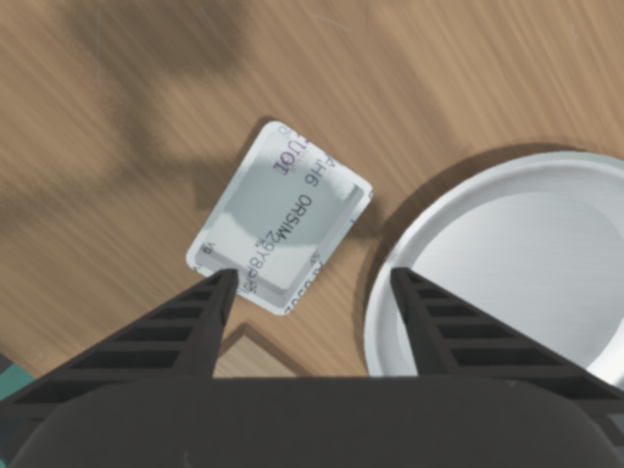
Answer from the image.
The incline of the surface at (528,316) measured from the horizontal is 0°.
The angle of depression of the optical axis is 72°.
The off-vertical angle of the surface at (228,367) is 90°.
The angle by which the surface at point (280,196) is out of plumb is 90°.
